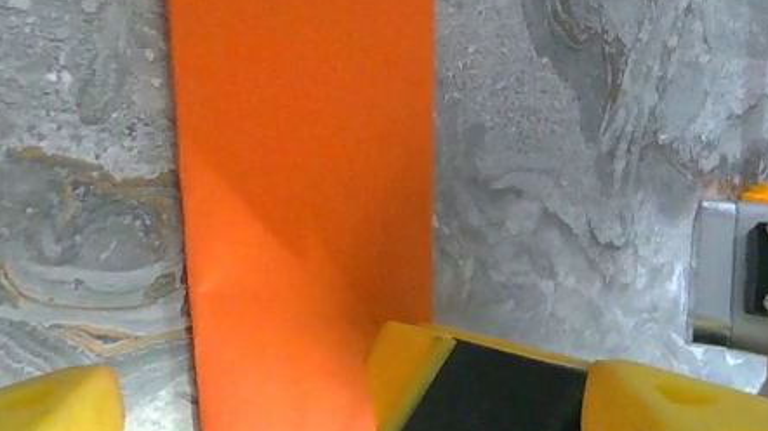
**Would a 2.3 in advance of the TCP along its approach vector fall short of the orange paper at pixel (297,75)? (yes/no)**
yes

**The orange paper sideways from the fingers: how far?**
0.6 in to the left

